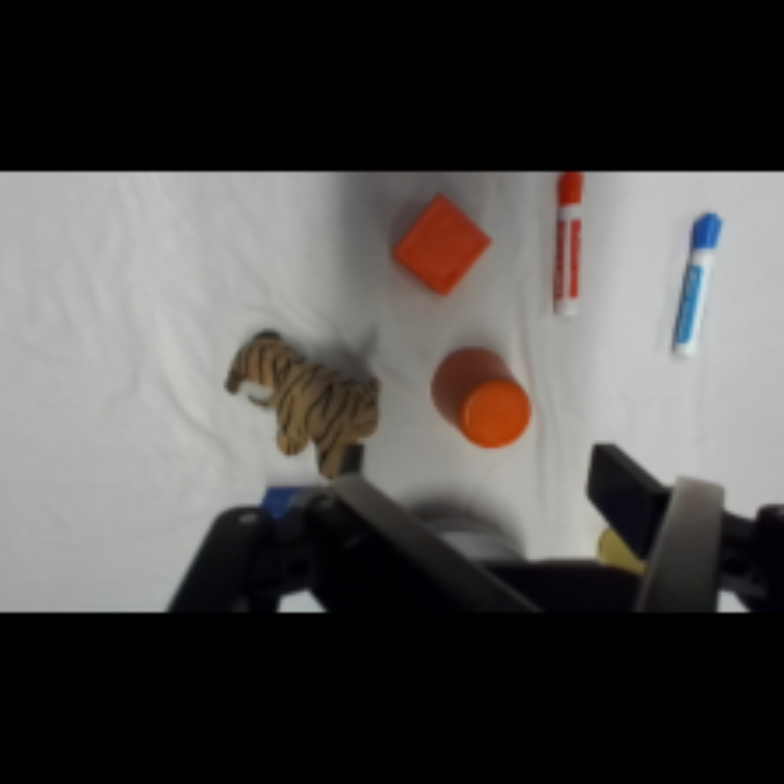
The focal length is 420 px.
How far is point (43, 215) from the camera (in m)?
0.345
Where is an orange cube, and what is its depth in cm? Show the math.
Position in the image: (442, 246)
Opposite edges: (419, 274), (465, 217)
Span in pixels = √((465 − 419)² + (274 − 217)²) = 73 px
Real span ≈ 5.5 cm
Distance = focal length × real span ÷ span in pixels = 420 × 5.5 ÷ 73 = 31.6 cm
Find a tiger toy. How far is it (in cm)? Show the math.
Position in the image: (316, 404)
Opposite edges: (233, 371), (365, 437)
Span in pixels = √((365 − 233)² + (437 − 371)²) = 148 px
Real span ≈ 11.9 cm
Distance = focal length × real span ÷ span in pixels = 420 × 11.9 ÷ 148 = 33.8 cm
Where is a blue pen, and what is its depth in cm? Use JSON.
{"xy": [705, 229], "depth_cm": 37.2}
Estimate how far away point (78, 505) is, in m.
0.414
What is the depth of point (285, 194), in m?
0.353
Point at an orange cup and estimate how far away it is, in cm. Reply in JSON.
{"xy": [474, 390], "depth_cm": 32.8}
